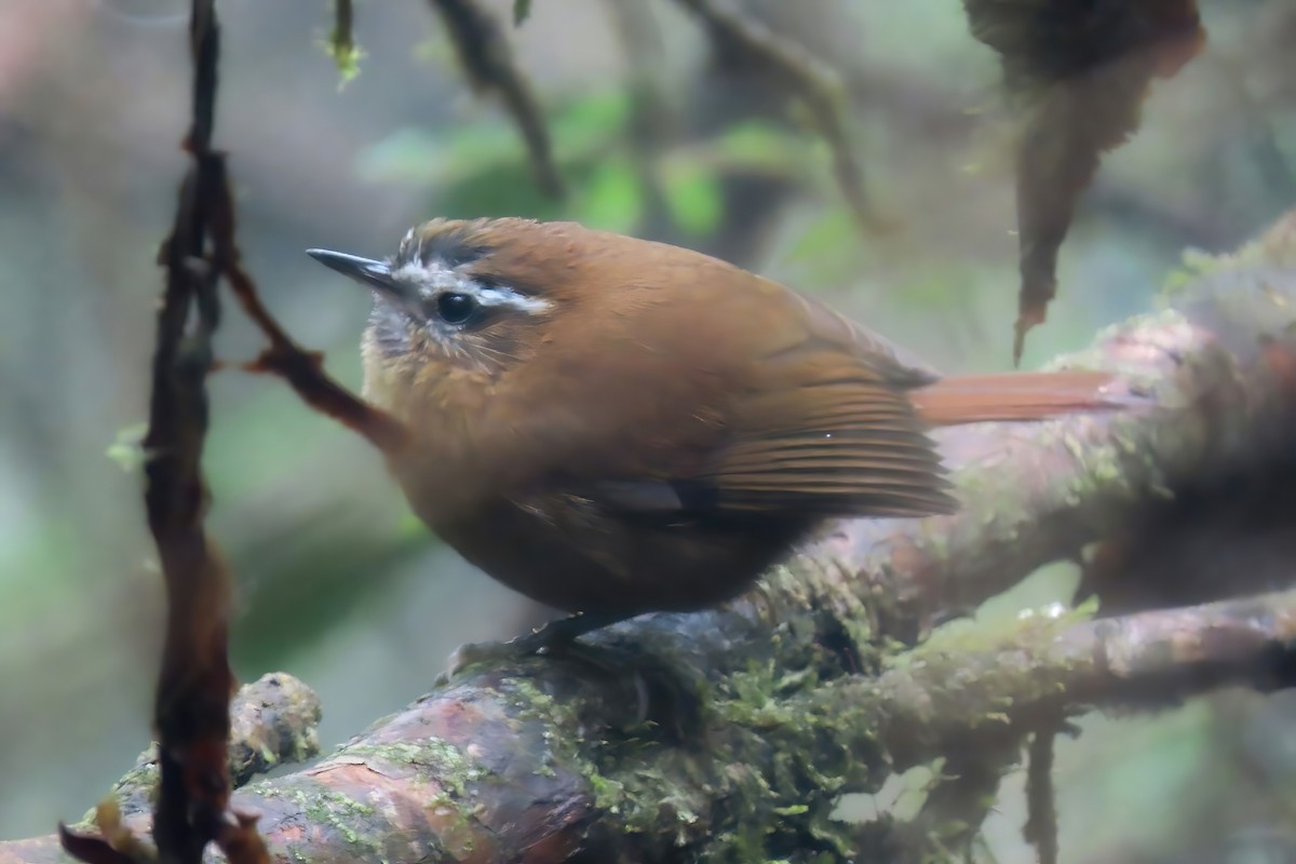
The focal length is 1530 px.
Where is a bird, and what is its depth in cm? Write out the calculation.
Position in the image: (644, 413)
Opposite edges: (365, 374), (1104, 406)
Size in the image = √((1104 - 365)² + (406 - 374)²) = 740 px
True size ≈ 11.8 cm
Distance from the camera = focal length · true size / size in the image = 1530 · 11.8 / 740 = 24.4 cm
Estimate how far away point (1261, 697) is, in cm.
24.4
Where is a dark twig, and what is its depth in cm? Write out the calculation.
Position in the image: (294, 355)
Opposite edges: (216, 210), (385, 450)
Size in the image = √((385 - 216)² + (450 - 210)²) = 294 px
True size ≈ 3.5 cm
Distance from the camera = focal length · true size / size in the image = 1530 · 3.5 / 294 = 18.2 cm
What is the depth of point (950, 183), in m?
0.251
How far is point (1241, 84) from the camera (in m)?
0.251
